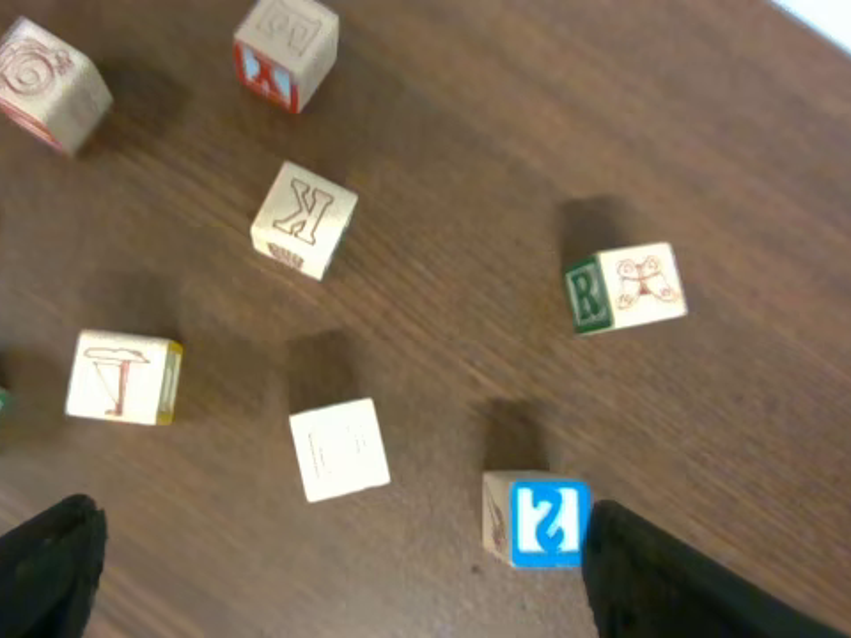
Q: If the block near [39, 80] is the target, is a leftward correction in the camera view the wrong move?
A: no
Q: Which image direction, right or left, takes a centred tool away from the block near [39, 80]?
A: right
